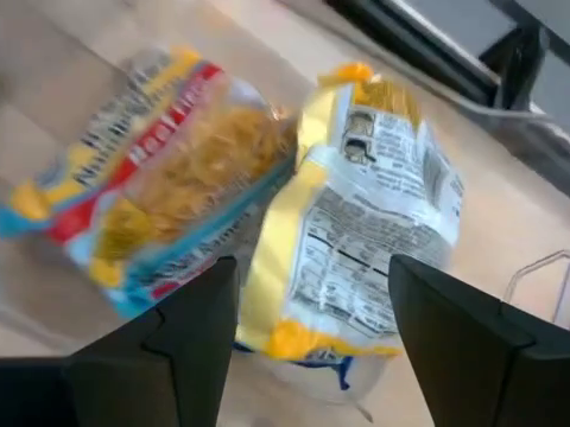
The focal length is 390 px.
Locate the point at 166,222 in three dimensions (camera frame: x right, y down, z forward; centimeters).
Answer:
(-5.1, 0.4, 16.6)

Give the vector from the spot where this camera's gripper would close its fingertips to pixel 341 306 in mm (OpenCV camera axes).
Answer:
(9, 15, 28)

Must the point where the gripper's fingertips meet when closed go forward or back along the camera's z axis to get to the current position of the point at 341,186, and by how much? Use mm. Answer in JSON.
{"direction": "forward", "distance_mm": 22}

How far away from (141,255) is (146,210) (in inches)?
0.77

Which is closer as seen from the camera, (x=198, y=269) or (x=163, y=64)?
(x=198, y=269)

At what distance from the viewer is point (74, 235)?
0.16 metres

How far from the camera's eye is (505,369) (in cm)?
6.5

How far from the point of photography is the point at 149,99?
0.18 metres

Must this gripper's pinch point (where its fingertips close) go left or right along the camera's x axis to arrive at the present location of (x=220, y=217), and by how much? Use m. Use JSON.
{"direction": "left", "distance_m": 0.039}

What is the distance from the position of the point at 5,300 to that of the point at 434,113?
28.3cm

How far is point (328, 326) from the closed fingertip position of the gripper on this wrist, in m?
0.03

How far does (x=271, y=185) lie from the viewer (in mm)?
166

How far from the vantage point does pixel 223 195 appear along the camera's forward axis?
0.543 feet

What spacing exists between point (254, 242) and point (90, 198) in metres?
0.07

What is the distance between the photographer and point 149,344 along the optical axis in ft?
0.20

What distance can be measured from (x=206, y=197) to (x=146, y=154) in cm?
3.2

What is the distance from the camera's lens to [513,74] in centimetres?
25.0

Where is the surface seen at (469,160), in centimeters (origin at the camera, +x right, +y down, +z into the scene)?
(12.6, -3.6, 26.2)

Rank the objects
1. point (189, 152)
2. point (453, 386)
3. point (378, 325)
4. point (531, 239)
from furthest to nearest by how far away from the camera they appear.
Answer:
point (531, 239) > point (189, 152) > point (378, 325) > point (453, 386)

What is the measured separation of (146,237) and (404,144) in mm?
112

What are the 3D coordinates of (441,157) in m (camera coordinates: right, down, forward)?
(0.066, -0.024, 0.162)

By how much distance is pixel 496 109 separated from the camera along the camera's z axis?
25.1 centimetres

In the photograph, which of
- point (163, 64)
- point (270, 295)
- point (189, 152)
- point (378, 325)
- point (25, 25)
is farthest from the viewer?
point (25, 25)

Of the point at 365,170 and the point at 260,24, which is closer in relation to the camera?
the point at 365,170

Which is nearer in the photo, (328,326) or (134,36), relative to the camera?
(328,326)

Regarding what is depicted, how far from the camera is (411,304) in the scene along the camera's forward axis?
102 millimetres

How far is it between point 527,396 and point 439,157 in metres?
0.12
